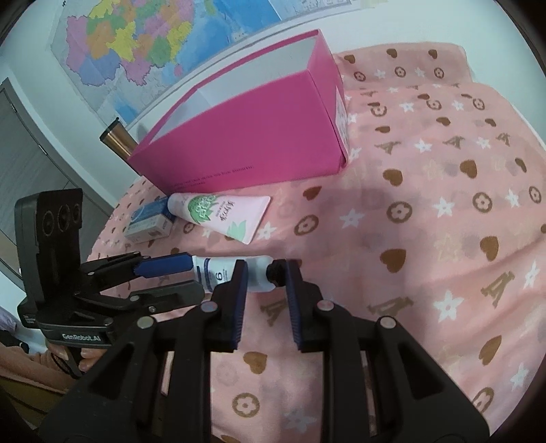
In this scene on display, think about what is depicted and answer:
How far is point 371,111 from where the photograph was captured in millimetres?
222

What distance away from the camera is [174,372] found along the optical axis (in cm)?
4.4

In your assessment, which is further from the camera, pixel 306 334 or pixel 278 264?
pixel 278 264

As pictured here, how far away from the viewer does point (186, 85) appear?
428mm

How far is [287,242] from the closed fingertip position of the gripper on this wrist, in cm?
4.9

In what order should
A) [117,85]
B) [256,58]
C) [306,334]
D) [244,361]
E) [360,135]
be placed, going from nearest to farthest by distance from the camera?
[306,334], [244,361], [360,135], [256,58], [117,85]

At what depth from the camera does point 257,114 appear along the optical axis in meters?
0.16

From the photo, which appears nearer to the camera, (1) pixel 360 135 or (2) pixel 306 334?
(2) pixel 306 334

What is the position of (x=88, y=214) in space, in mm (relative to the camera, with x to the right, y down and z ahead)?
(-1246, 5, 1102)

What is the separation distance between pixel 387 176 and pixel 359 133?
0.250ft

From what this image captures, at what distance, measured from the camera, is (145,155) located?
24.6cm

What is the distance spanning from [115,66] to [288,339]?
75.0 cm

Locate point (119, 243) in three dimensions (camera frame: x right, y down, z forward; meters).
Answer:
(-0.301, 0.061, 0.356)

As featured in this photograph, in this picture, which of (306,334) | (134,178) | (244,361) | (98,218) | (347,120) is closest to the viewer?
(306,334)

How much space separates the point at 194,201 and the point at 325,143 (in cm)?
15.9

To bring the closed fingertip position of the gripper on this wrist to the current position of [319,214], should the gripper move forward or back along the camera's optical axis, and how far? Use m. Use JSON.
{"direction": "forward", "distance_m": 0.045}

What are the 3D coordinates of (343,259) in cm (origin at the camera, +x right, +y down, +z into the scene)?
(5.5, 3.2, 13.9)

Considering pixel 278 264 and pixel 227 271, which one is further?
pixel 227 271

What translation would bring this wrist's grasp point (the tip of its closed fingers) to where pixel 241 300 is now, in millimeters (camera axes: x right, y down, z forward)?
(-11, 1, -43)

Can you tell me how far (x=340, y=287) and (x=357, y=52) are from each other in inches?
14.38

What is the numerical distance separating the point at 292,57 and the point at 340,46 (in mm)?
94

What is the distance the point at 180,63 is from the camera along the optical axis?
1.233 feet

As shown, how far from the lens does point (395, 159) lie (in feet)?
0.54

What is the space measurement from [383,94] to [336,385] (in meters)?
0.34

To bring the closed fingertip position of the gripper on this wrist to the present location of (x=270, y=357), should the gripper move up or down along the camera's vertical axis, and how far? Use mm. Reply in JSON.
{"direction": "down", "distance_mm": 60}

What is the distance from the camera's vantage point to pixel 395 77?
0.25m

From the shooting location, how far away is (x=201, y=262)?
16.9 cm
